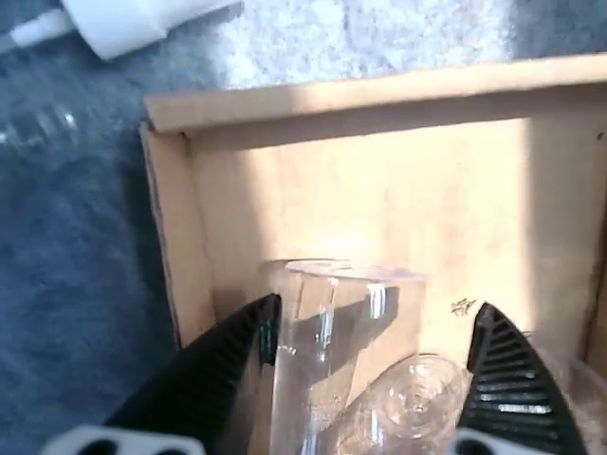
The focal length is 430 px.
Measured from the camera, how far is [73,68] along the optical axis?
0.12 meters

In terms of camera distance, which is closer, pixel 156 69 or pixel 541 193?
pixel 156 69

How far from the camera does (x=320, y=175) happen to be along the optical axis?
0.13 meters

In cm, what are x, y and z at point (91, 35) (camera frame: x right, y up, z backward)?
(-5.1, 4.4, -9.8)

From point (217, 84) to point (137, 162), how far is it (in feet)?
0.11

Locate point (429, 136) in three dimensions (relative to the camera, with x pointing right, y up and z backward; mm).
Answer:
(36, 29, -134)

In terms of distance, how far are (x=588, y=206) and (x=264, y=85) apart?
0.12 metres

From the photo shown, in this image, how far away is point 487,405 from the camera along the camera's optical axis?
84 mm

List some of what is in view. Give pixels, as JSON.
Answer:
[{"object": "clear bottle", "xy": [333, 333]}]

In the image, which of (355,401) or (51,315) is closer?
(51,315)

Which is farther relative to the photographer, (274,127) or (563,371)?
(563,371)

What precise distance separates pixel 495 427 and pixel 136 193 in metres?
0.11

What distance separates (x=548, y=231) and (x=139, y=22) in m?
0.14

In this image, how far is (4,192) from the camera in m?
0.12

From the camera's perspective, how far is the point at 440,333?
0.16 meters

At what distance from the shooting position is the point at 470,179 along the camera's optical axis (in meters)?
0.14

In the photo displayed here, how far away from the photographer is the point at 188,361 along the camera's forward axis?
3.79 inches

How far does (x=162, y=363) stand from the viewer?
0.483ft
